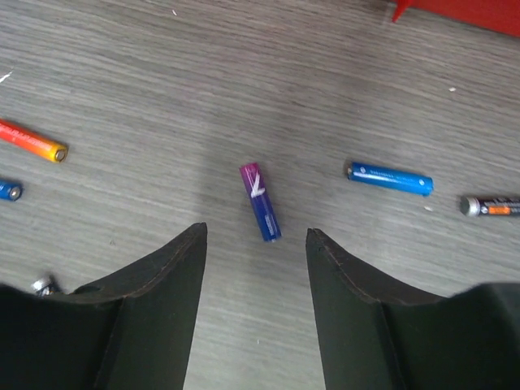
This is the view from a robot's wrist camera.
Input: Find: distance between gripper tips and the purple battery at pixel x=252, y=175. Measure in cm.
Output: About 3.3 cm.
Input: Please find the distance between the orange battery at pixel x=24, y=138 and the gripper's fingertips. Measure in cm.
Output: About 13.8 cm.
